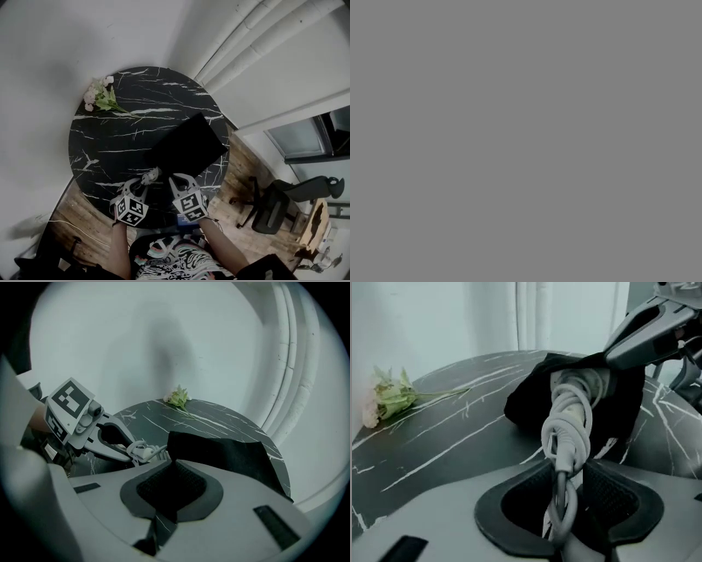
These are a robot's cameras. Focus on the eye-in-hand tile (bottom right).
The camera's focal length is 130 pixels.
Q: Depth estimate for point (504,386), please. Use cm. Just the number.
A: 29.2
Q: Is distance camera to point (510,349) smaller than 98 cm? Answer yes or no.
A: yes
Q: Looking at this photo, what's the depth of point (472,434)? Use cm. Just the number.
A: 19.5
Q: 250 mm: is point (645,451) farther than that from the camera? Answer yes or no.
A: no
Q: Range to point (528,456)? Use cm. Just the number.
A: 15.8
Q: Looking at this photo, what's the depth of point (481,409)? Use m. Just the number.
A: 0.238
